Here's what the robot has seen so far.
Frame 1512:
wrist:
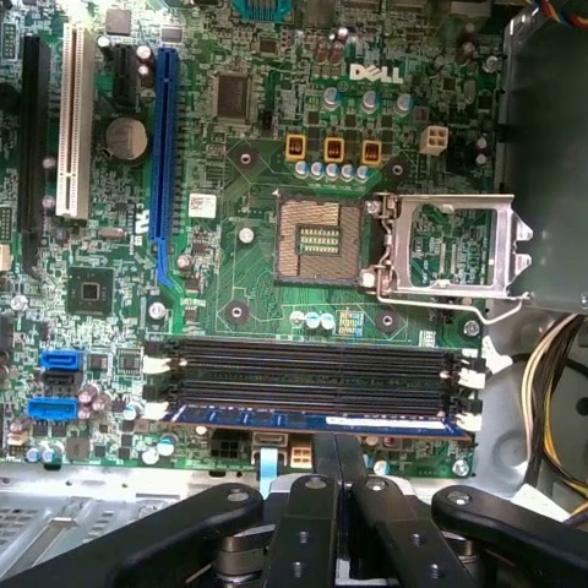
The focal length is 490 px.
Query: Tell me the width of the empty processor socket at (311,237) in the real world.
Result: 4.1 cm
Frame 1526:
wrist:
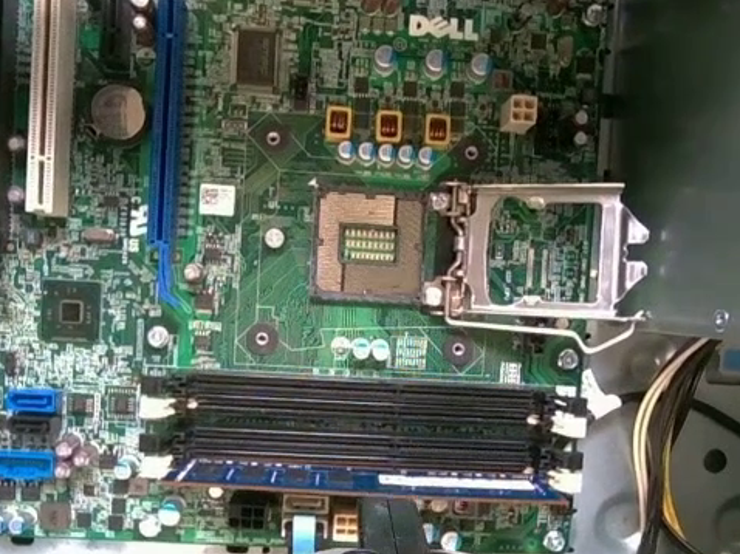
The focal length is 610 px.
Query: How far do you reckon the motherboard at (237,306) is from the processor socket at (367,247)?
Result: 5.4 cm
